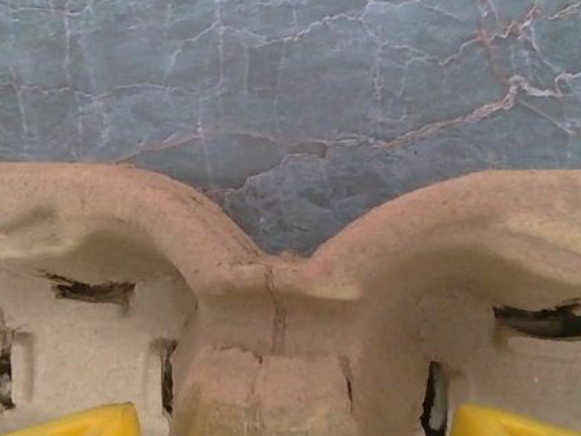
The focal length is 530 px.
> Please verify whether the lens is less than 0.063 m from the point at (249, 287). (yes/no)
no
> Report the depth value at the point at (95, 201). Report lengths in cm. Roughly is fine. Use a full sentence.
In camera coordinates, the point at (95, 201) has a depth of 10 cm.
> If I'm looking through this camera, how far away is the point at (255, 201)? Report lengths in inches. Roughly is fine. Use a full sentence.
In this image, the depth of the point at (255, 201) is roughly 6 in.
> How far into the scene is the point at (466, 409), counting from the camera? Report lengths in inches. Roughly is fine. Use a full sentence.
From where the picture was taken, the point at (466, 409) is about 3 in away.
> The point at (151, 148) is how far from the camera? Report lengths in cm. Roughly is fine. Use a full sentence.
Relative to the camera, the point at (151, 148) sits at a depth of 16 cm.
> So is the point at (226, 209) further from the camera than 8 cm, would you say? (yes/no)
yes
